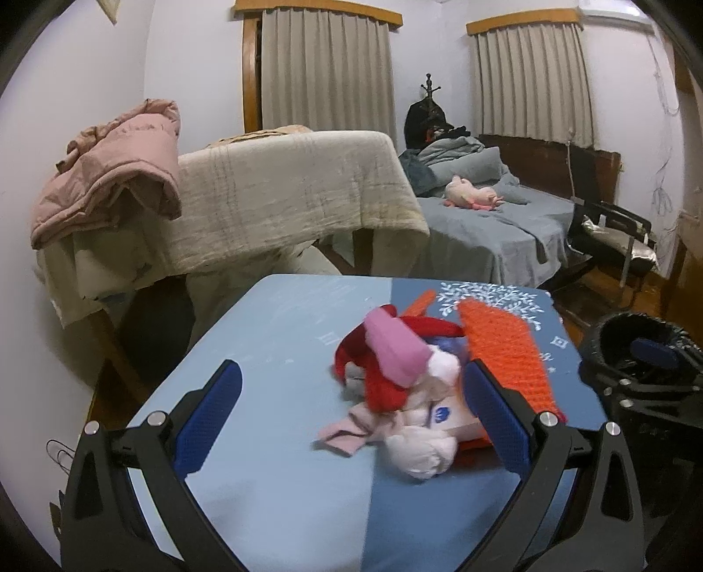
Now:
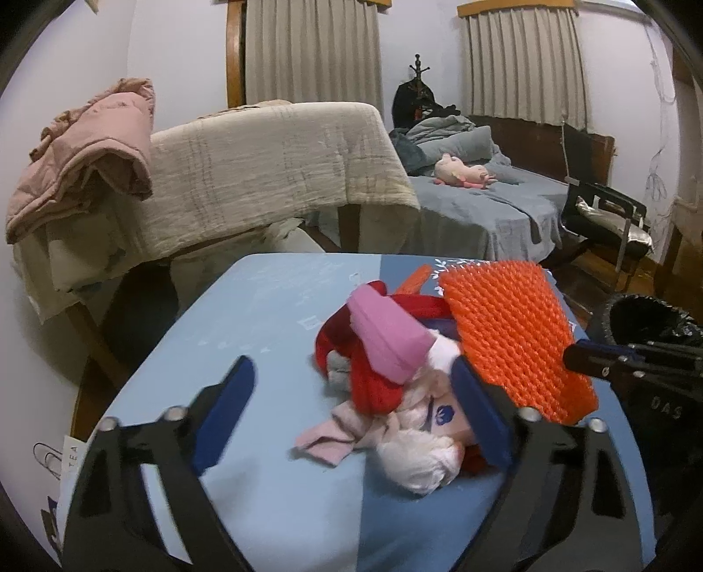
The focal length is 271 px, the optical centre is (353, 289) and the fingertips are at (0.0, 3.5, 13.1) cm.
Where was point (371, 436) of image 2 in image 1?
[380, 430]
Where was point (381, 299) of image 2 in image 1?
[391, 319]
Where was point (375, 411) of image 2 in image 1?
[385, 410]
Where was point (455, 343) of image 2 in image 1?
[453, 356]
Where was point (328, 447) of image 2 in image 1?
[345, 440]
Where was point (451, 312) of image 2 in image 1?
[453, 331]
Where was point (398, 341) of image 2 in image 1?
[404, 353]
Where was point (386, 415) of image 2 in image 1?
[393, 413]
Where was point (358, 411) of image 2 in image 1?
[371, 410]
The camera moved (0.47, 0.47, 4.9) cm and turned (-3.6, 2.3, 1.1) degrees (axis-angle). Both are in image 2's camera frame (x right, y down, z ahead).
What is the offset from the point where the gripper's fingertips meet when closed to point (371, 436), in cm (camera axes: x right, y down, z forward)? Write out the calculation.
In image 1: (380, 430)
Lens distortion: significant, but it mostly cancels in the depth
Corrected for the turn = (380, 430) rotated by (3.6, -2.3, -1.1) degrees = (371, 408)
Shift in y = 408 − 436 = -28 px
Pixels from centre = 408 − 289 = 119 px
Depth = (focal length × move down − pixels from centre × move ahead) ÷ shift = (271 × 0.47 − 119 × 4.9) ÷ (-28) = (127.37 − 583.1) ÷ (-28) = -455.73 ÷ (-28) = 16.3 cm
Right of the camera ≈ 1.2 cm
Down from the camera ≈ 9.9 cm
From the fingertips = (right, down, depth) − fingertips = (1.2, 9.9, 16.3) − (0.0, 3.5, 13.1) = (1.2, 6.4, 3.2) cm
If I closed now, would that point be between the fingertips? no
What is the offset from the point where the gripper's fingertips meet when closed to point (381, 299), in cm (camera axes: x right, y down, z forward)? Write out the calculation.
In image 1: (391, 319)
Lens distortion: small
Corrected for the turn = (391, 319) rotated by (3.6, -2.3, -1.1) degrees = (380, 301)
Shift in y = 301 − 299 = 2 px, too small to triangulate
Estimated depth ≈ 21.5 cm
Right of the camera = (x − centre x) × depth ÷ focal length = (381 − 353) × 21.5 ÷ 271 = 2.2 cm
Down from the camera = (y − centre y) × depth ÷ focal length = (299 − 289) × 21.5 ÷ 271 = 0.8 cm
From the fingertips = (right, down, depth) − fingertips = (2.2, 0.8, 21.5) − (0.0, 3.5, 13.1) = (2.2, -2.7, 8.4) cm
If I closed now, would that point be between the fingertips? no
